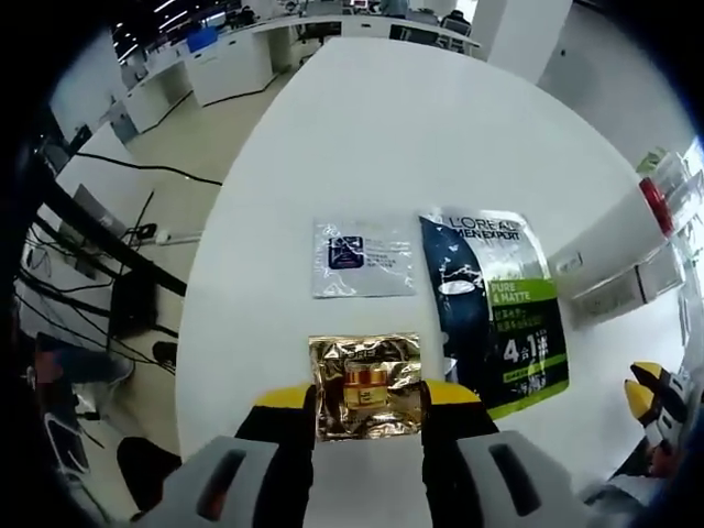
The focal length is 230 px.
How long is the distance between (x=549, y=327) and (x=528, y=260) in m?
0.057

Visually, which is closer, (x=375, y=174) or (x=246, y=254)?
(x=246, y=254)

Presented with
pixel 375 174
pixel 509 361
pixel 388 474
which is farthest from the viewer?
pixel 375 174

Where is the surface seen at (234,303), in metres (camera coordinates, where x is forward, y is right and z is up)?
(0.130, -0.080, -0.016)

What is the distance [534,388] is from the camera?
0.117 metres

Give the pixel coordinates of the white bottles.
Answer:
(649, 237)

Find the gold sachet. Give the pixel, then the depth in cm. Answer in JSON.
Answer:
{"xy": [366, 385], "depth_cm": 11.8}

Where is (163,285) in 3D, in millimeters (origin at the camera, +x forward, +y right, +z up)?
(372, -439, -16)

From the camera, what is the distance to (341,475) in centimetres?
9.7

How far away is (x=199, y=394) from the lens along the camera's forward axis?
0.107 metres

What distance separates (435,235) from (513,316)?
0.080 meters

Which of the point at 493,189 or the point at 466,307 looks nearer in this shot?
the point at 466,307

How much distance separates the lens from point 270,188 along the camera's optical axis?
0.536 ft

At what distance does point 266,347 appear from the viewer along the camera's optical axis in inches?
4.81

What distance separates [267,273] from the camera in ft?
0.454

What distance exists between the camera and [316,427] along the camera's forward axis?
107mm

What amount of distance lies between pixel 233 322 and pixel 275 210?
0.084 metres

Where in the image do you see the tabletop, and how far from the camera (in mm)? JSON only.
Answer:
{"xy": [418, 121], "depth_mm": 210}

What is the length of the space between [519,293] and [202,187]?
1.546m

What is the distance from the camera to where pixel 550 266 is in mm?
150
